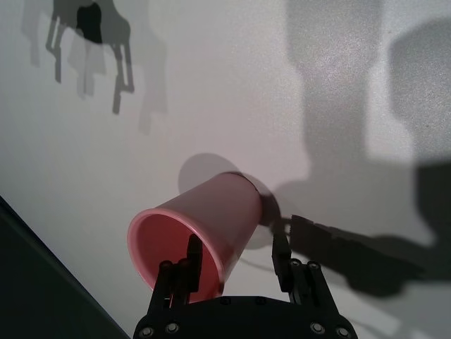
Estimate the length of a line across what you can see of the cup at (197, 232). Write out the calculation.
Real size ≈ 5.8 cm
Opposite edges: (179, 194), (223, 285)
Apparent size = √((223 − 179)² + (285 − 194)²) = 101 px
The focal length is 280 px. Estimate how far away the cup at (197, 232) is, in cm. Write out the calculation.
Distance = focal length × real size ÷ apparent size = 280 × 5.8 ÷ 101 = 16.1 cm
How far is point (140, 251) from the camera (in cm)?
17.5
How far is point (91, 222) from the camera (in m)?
0.336
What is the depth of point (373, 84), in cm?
15.4
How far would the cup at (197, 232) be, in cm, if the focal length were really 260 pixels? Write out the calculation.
Distance = focal length × real size ÷ apparent size = 260 × 5.8 ÷ 101 = 14.9 cm
